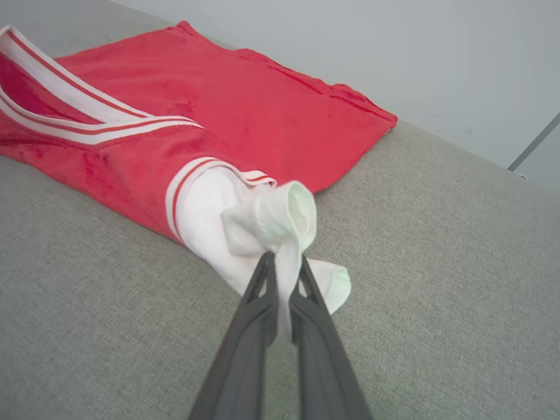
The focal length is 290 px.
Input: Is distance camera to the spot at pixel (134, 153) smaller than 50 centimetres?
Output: Yes.
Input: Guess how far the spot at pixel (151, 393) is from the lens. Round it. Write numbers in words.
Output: Fifteen centimetres.
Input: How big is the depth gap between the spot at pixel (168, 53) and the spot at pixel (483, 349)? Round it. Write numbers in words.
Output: Nineteen centimetres.
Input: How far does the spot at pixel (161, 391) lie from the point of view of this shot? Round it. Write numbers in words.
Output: Fifteen centimetres.
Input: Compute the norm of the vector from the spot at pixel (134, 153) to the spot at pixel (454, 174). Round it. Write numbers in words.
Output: Thirty-two centimetres.
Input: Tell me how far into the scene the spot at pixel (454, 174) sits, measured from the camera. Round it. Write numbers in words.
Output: Thirty-two centimetres.
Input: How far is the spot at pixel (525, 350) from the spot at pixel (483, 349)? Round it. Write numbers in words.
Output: Three centimetres.
